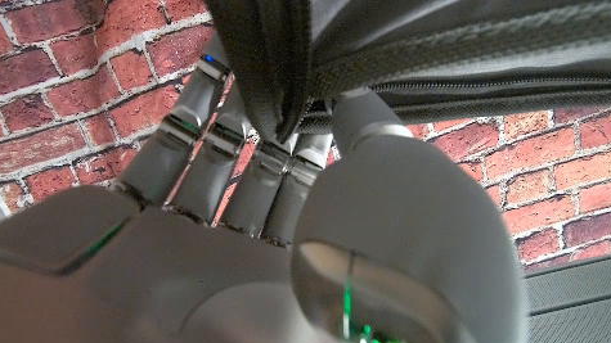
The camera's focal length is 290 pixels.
Verify: the surface at (203, 44) has smaller depth from the camera than the surface at (468, 158).
yes
Depth to the surface at (566, 337), please. In cm, please.
141 cm
Need to know if the surface at (27, 188) is further from the camera than the surface at (116, 39).
yes
From this vantage point, how far off is the surface at (161, 116) in cm?
49 cm
How far from the camera would you say the surface at (124, 147) is in cm?
54 cm
